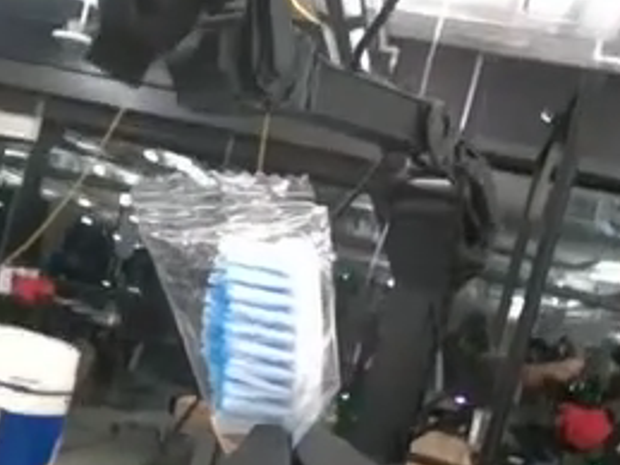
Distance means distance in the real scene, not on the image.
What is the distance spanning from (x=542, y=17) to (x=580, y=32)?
242 millimetres

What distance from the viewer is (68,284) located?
4.760 m

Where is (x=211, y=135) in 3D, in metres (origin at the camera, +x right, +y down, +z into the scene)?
(-0.649, -0.619, 5.076)

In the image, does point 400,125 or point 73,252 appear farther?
point 73,252

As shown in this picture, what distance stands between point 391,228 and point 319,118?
158 mm

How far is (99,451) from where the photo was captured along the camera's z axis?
4222mm

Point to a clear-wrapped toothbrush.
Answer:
(259, 322)

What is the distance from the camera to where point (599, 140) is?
508.5cm

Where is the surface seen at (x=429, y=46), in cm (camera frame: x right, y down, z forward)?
(73.4, -116.1, 518.9)

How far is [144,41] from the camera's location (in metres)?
0.409

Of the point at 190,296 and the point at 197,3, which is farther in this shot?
the point at 197,3

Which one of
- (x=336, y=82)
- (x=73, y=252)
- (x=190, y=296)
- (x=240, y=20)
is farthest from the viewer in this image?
(x=73, y=252)

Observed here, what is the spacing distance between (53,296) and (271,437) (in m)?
4.788

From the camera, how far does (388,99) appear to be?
1.812 feet

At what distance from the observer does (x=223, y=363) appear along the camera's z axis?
0.111 metres

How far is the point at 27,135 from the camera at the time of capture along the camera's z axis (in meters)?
4.985

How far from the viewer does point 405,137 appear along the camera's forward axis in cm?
57.6

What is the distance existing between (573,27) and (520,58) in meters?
0.429
